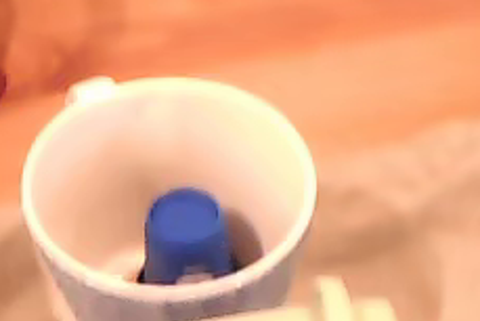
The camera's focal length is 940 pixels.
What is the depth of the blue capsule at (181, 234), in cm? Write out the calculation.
Real span: about 2.6 cm
Edge pixels: (145, 241), (228, 227)
Apparent span = sqrt((228 - 145)^2 + (241 - 227)^2) = 84 px
Depth = focal length * real span / apparent span = 940 * 2.6 / 84 = 29.1 cm
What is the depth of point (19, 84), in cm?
40.5
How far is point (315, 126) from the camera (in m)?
0.39
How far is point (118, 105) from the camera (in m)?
0.28
